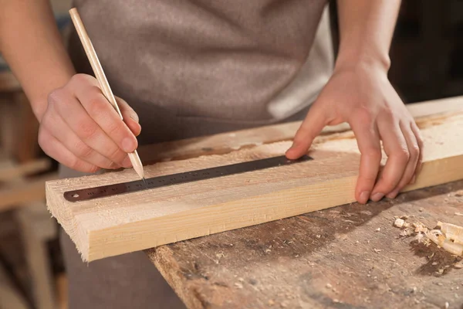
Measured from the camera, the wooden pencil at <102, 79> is 780 mm away.
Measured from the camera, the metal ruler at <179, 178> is 815 mm away.
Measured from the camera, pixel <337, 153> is 897 mm away.
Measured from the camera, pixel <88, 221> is 723 mm away.
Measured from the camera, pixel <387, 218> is 794 mm away.
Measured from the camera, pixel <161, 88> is 960 mm away.
